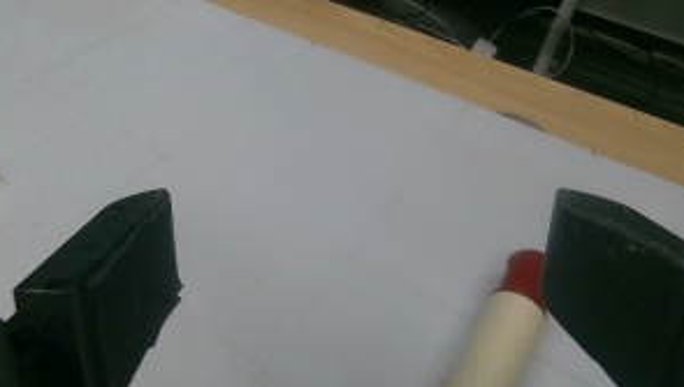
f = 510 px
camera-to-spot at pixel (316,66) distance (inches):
13.7
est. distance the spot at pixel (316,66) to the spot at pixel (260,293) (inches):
7.3
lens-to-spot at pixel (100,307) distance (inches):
2.6
